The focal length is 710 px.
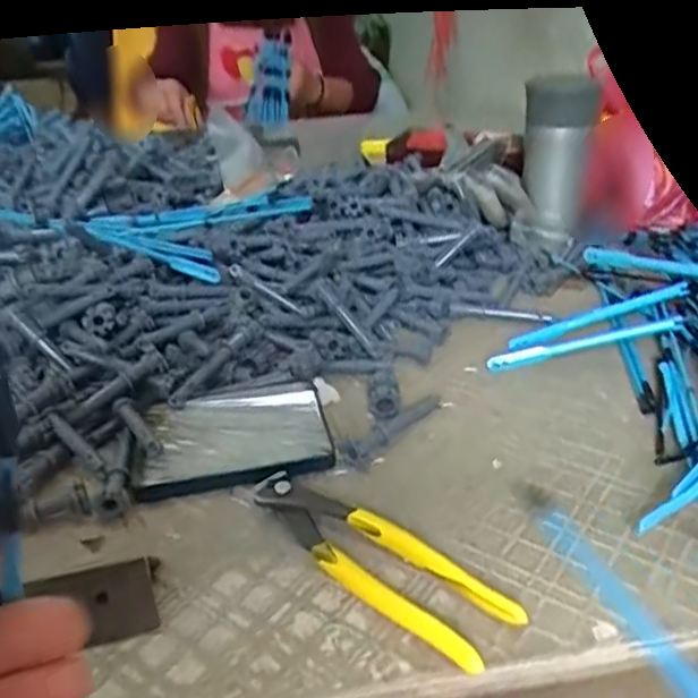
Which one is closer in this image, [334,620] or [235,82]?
[334,620]

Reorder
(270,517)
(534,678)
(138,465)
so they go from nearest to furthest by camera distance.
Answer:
(534,678) → (270,517) → (138,465)

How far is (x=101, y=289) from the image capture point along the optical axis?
56.6cm

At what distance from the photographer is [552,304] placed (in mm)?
651

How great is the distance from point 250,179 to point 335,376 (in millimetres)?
316

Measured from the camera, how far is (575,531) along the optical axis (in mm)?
394

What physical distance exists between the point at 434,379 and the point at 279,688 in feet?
0.880

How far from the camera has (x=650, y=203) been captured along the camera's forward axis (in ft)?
2.380

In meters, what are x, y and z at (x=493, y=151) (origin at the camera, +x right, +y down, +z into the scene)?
(0.155, -0.212, 0.755)

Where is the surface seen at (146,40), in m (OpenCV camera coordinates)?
(-0.529, -0.807, 1.843)

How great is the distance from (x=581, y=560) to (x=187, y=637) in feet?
0.679

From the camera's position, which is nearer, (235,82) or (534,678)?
(534,678)

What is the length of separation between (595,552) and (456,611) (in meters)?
0.089

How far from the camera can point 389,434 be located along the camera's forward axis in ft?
1.542

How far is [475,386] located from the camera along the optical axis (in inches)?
20.73

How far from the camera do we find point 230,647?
33.9 cm

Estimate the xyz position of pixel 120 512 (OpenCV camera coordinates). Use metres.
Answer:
(-0.137, 0.098, 0.423)

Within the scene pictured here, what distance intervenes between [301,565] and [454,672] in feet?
0.322

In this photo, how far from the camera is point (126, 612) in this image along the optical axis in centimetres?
35.0

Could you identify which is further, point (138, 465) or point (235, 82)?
point (235, 82)

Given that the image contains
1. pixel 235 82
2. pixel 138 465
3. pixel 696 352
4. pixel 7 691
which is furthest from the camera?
pixel 235 82

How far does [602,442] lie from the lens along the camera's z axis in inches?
18.09

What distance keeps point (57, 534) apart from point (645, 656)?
12.65 inches
